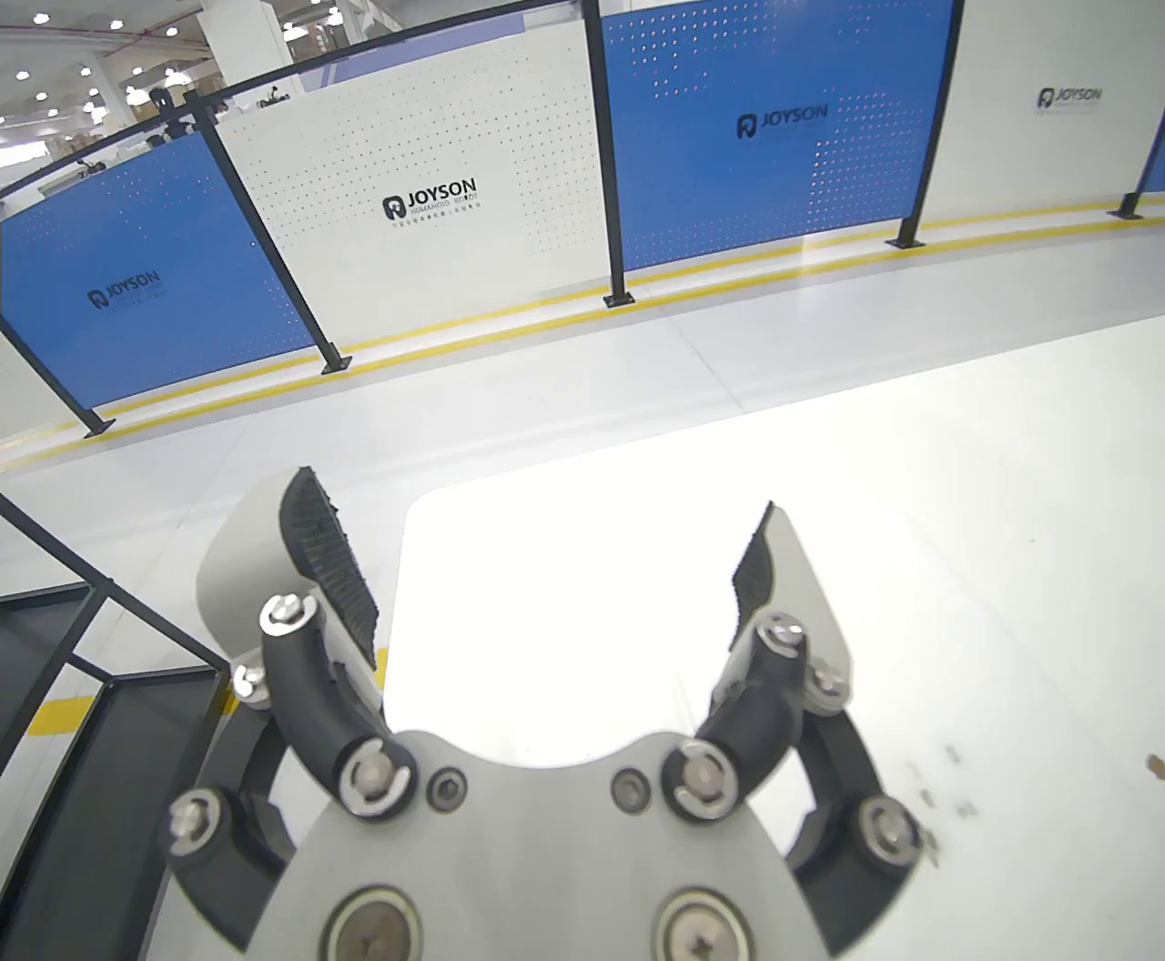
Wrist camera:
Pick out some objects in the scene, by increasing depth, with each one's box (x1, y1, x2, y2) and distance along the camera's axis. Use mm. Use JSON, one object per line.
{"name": "blue partition panel", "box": [603, 0, 952, 269], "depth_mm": 1667}
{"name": "white partition panel", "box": [221, 20, 608, 345], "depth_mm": 1704}
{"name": "blue partition panel", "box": [0, 135, 312, 407], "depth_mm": 1711}

